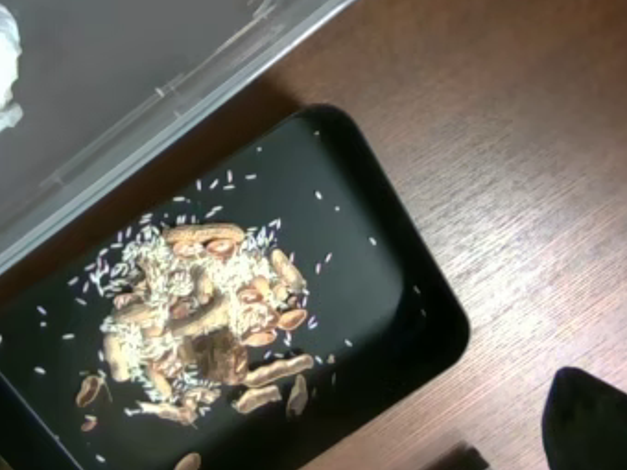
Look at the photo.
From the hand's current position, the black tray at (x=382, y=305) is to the right.
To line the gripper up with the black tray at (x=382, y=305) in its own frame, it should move 8 centimeters right and 17 centimeters down.
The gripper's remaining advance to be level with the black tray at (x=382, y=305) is 26 centimeters.
